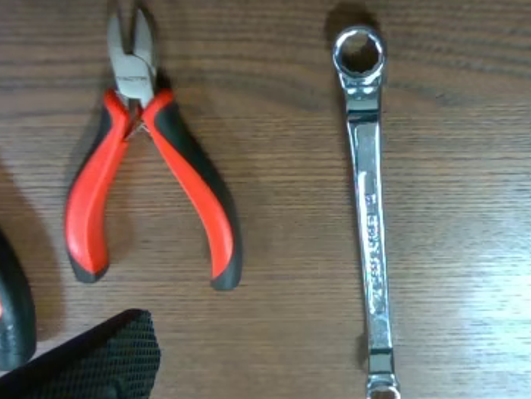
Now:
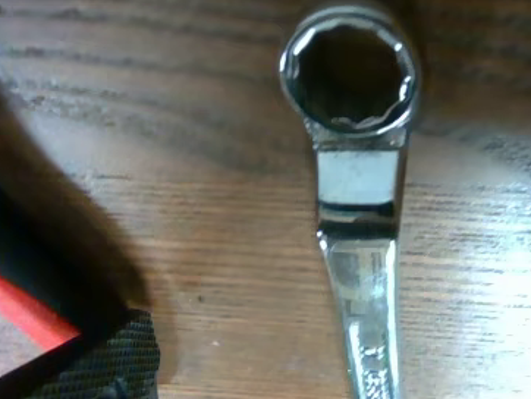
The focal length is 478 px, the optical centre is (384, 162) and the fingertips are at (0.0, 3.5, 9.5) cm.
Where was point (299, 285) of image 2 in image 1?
[330, 177]
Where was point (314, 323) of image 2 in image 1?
[336, 204]
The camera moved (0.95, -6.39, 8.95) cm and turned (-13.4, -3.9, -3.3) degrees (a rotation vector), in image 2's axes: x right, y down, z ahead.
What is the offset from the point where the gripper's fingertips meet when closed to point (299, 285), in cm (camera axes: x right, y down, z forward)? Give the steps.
Match in image 1: (330, 177)
Lens distortion: small
Corrected for the turn = (330, 177) rotated by (13.4, 3.9, 3.3) degrees = (365, 62)
Parallax in y = 62 − 285 = -223 px
Pixels from centre = 62 − 162 = -100 px
Depth = (focal length × move down − pixels from centre × move ahead) / parallax = (478 × (-6.39) − (-100) × 8.95) / (-223) = (-3054.42 − (-895)) / (-223) = -2159.42 / (-223) = 9.7 cm
Right of the camera = (x − centre x) × depth / focal length = (299 − 384) × 9.7 / 478 = -1.7 cm
Down from the camera = (y − centre y) × depth / focal length = (285 − 162) × 9.7 / 478 = 2.5 cm
From the fingertips = (right, down, depth) − fingertips = (-1.7, 2.5, 9.7) − (0.0, 3.5, 9.5) = (-1.7, -1.0, 0.2) cm
Between the fingers? maybe
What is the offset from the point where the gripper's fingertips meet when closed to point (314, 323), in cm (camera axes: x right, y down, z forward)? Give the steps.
Match in image 1: (336, 204)
Lens distortion: small
Corrected for the turn = (336, 204) rotated by (13.4, 3.9, 3.3) degrees = (369, 90)
Parallax in y = 90 − 323 = -233 px
Pixels from centre = 90 − 162 = -72 px
Depth = (focal length × move down − pixels from centre × move ahead) / parallax = (478 × (-6.39) − (-72) × 8.95) / (-233) = (-3054.42 − (-644.4)) / (-233) = -2410.02 / (-233) = 10.3 cm
Right of the camera = (x − centre x) × depth / focal length = (314 − 384) × 10.3 / 478 = -1.5 cm
Down from the camera = (y − centre y) × depth / focal length = (323 − 162) × 10.3 / 478 = 3.5 cm
From the fingertips = (right, down, depth) − fingertips = (-1.5, 3.5, 10.3) − (0.0, 3.5, 9.5) = (-1.5, 0.0, 0.8) cm
Between the fingers? maybe
